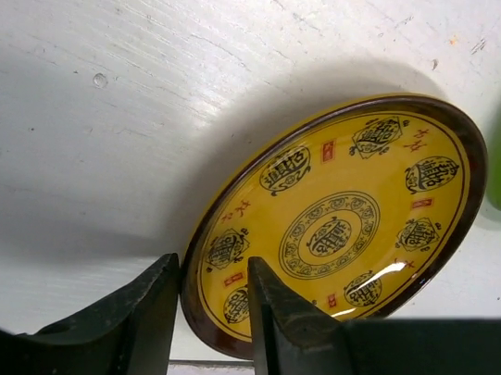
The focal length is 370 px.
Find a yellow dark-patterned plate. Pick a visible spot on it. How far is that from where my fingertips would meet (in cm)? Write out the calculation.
Where the fingertips would meet: at (212, 263), depth ≈ 14.9 cm
Yellow dark-patterned plate: at (360, 200), depth ≈ 16.7 cm
Ahead = object depth − fingertip depth = 16.7 − 14.9 = 1.8 cm
Right of the fingertips ≈ 6.7 cm
Down from the fingertips ≈ -2.7 cm
Distance = √(ahead² + right² + down²) = √(1.8² + 6.7² + (-2.7)²) = 7.4 cm
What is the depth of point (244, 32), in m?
0.111
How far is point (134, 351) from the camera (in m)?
0.084
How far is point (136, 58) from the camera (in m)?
0.106
